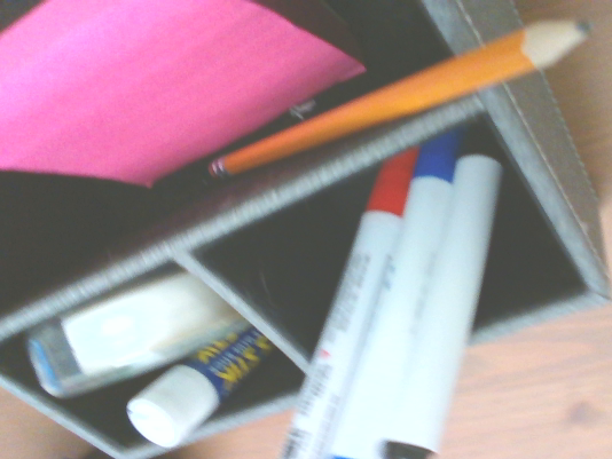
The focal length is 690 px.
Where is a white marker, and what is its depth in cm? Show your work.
Position in the image: (416, 422)
Endpoints: (424, 307), (473, 320)
Apparent size = sqrt((473 - 424)**2 + (320 - 307)**2) = 51 px
True size ~ 1.4 cm
Distance from the camera = focal length * true size / apparent size = 690 * 1.4 / 51 = 18.9 cm
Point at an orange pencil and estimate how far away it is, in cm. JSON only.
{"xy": [528, 50], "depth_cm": 11.2}
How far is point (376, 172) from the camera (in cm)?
25.6
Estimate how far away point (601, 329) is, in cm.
26.9
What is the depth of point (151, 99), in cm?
20.5
